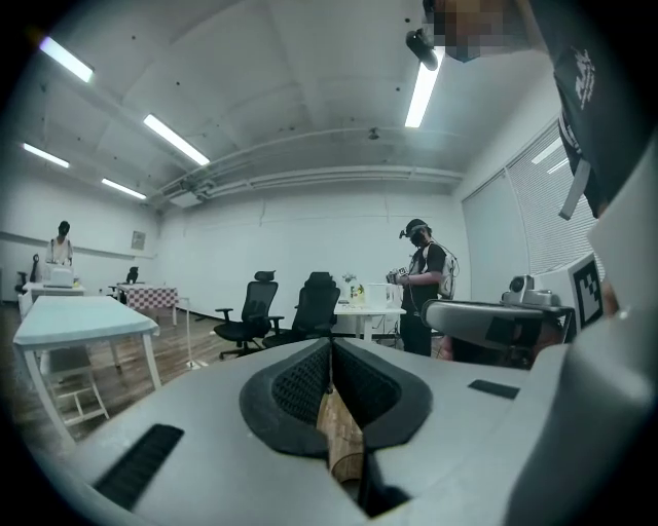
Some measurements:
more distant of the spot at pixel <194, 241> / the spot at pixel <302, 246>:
spot at pixel <194, 241>
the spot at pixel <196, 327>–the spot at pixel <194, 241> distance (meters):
2.19
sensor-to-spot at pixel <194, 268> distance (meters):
3.12
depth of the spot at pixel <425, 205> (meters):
2.51
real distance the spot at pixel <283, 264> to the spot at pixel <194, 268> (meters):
2.49
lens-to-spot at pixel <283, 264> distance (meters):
2.82
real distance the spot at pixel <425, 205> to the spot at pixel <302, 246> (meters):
2.39
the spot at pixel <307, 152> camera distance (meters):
2.64
